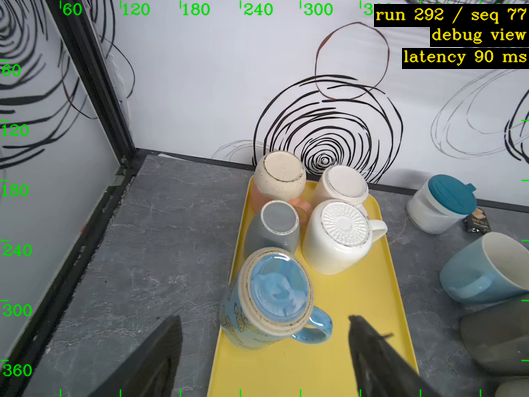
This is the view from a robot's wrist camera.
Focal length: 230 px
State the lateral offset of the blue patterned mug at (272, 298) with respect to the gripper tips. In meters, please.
right 0.009 meters

